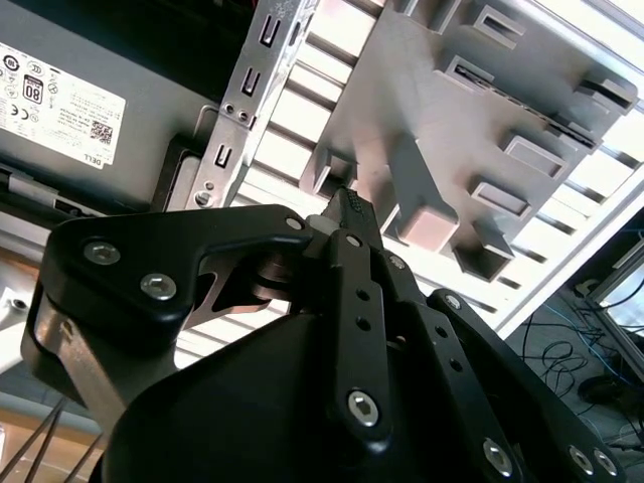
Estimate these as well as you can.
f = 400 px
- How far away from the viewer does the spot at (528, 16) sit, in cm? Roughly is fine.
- Depth: 30 cm.
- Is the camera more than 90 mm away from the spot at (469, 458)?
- no
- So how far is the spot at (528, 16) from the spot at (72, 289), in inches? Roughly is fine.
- 14 in
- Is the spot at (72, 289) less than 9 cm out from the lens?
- yes
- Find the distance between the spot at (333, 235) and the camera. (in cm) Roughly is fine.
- It's roughly 13 cm from the lens.
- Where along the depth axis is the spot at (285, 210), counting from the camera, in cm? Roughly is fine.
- The camera is 13 cm from the spot at (285, 210).
